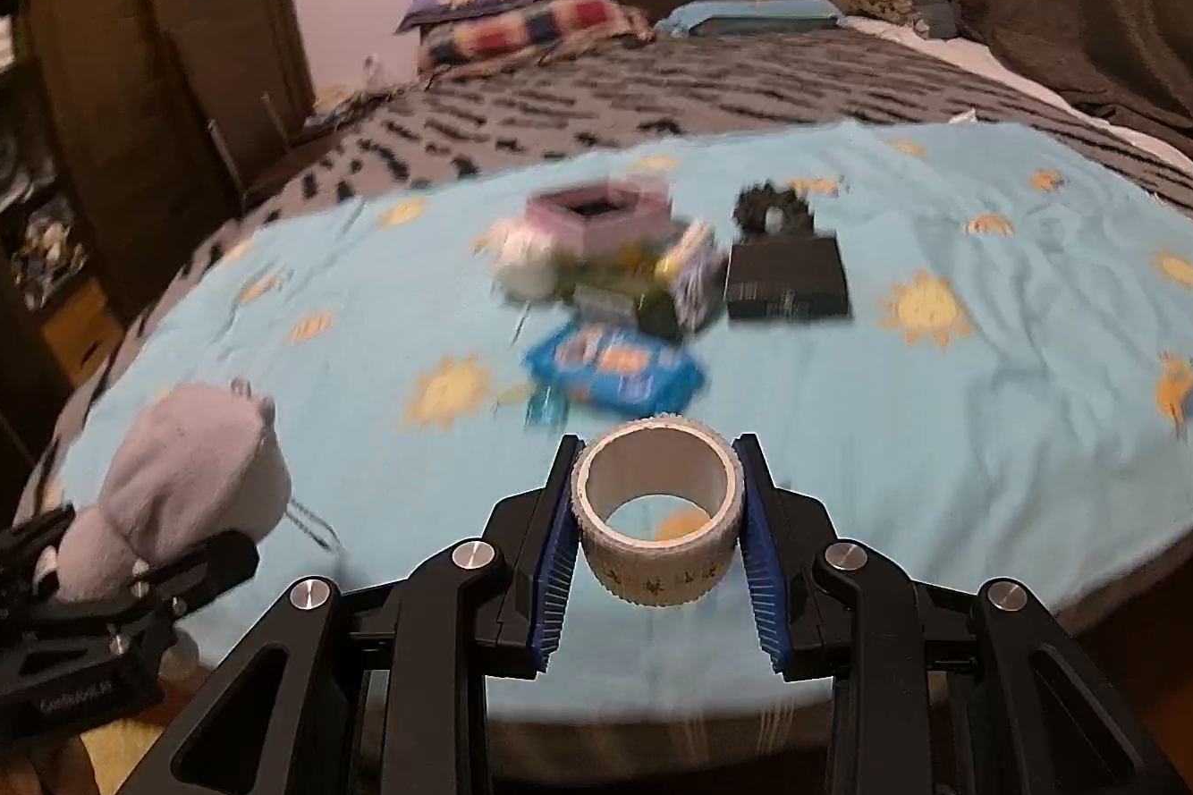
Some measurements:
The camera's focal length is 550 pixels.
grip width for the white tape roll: 1.3 inches
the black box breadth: 2.7 inches
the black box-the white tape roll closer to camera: the white tape roll
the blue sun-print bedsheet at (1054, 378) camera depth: 9.2 inches
